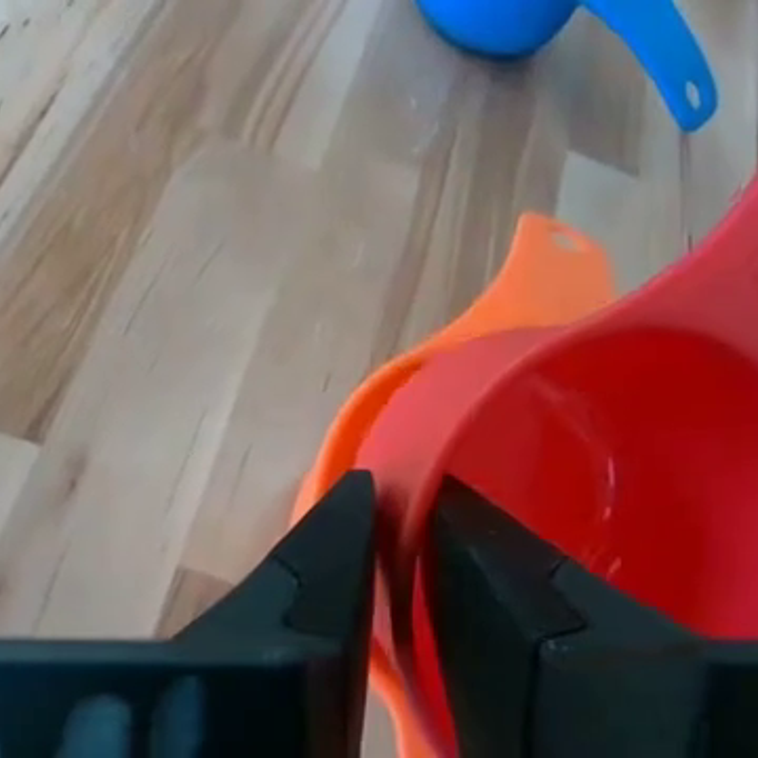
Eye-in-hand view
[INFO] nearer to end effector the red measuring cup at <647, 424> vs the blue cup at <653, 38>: The red measuring cup.
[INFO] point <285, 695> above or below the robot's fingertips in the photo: Below.
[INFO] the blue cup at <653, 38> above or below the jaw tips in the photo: Above.
